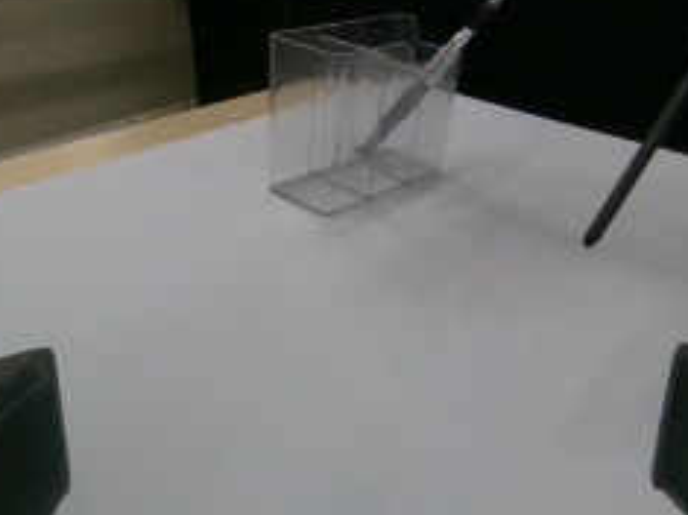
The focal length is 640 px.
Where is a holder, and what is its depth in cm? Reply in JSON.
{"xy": [364, 118], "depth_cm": 38.5}
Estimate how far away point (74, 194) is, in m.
0.416
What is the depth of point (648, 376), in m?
0.296
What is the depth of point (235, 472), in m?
0.238
